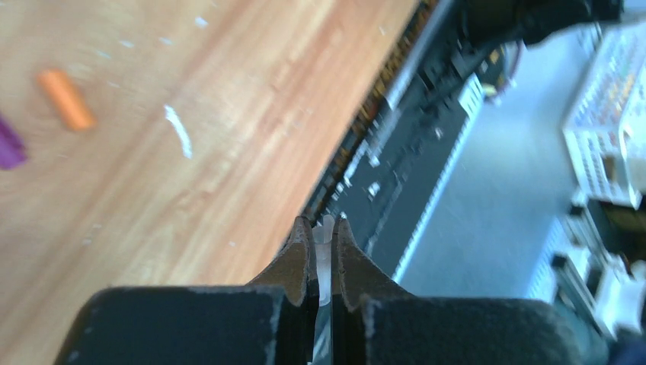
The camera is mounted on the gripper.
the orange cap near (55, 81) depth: 16.4 cm
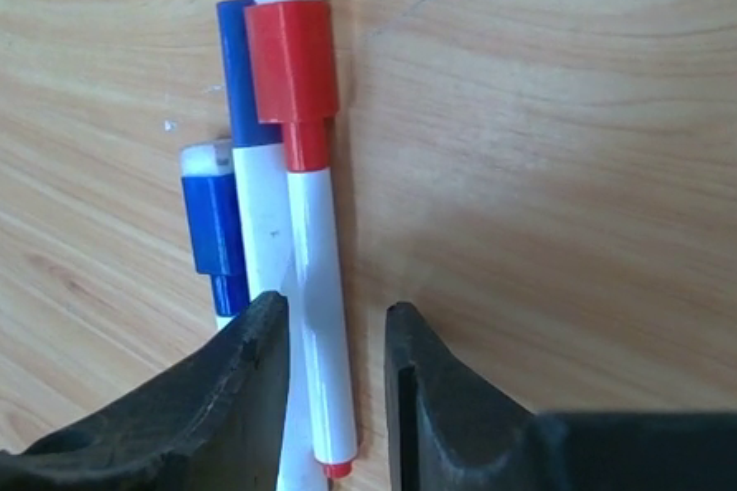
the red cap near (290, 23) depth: 13.4 cm
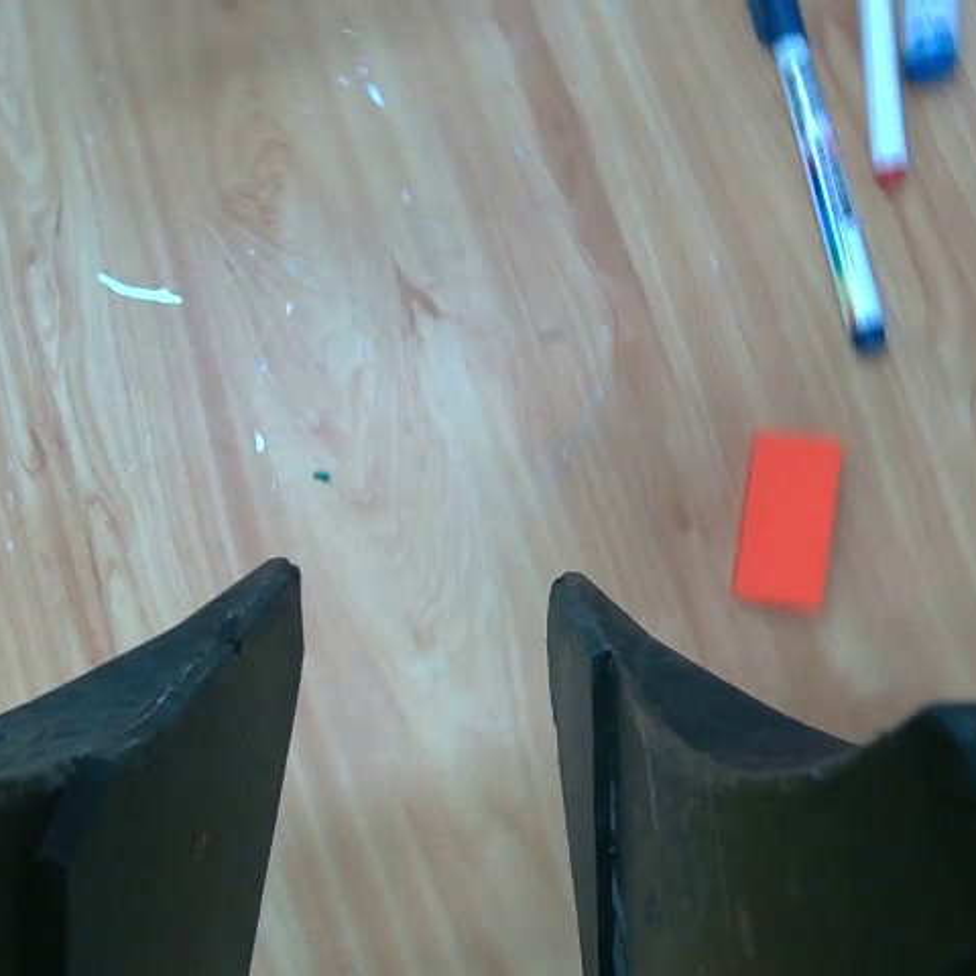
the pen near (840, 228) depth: 26.3 cm
